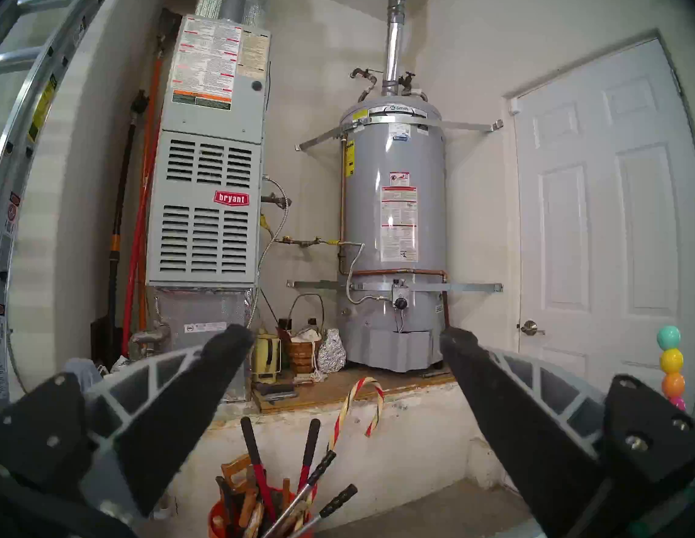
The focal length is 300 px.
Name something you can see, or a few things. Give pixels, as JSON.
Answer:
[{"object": "marker", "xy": [671, 361]}]

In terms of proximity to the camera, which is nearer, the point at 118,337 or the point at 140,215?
the point at 118,337

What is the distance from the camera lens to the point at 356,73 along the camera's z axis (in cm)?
202.1

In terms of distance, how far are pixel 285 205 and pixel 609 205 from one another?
4.181 ft

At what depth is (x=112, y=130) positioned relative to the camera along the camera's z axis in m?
1.12

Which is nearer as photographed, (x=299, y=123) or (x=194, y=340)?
(x=194, y=340)

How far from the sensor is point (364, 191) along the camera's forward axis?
151.7 centimetres

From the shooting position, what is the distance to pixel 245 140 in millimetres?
1003

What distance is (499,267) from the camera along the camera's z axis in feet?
4.79

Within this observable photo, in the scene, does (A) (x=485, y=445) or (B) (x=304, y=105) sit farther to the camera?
(B) (x=304, y=105)

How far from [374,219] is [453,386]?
36.04 inches

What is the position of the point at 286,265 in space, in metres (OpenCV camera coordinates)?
(-0.375, -0.020, 1.822)

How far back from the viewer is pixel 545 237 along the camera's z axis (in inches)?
50.05

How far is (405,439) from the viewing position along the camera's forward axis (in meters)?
1.28

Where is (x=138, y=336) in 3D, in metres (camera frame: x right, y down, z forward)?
(-0.719, 0.236, 0.937)

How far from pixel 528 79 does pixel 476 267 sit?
1002mm

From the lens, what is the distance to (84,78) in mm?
740

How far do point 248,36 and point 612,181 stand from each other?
152.5 centimetres
